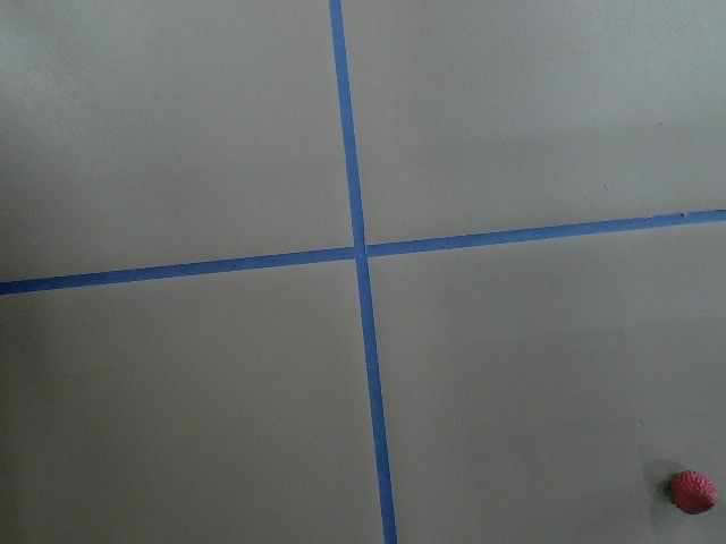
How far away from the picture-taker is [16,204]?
1.405 feet

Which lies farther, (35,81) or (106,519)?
(35,81)

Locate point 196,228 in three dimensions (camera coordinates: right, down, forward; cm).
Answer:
(-13.5, -3.8, 42.7)

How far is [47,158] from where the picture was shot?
0.43 m

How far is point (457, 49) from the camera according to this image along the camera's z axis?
0.44m

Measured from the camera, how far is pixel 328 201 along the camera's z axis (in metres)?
0.43

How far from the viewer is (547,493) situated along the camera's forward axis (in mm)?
412

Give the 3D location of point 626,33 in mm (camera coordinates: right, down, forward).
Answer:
(221, -203, 441)

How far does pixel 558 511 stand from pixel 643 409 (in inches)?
4.12

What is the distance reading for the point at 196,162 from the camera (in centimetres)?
43.2

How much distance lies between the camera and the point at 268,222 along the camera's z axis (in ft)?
1.40

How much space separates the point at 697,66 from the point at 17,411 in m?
0.62

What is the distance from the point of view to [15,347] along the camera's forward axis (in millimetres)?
419

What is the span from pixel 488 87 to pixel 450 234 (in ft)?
0.42

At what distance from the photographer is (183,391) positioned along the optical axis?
0.42 meters

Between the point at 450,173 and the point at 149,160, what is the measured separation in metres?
0.25

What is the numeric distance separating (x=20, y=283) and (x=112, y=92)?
17.3cm

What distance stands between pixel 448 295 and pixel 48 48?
1.284ft

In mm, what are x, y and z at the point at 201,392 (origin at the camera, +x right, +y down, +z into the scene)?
(-128, 93, 417)
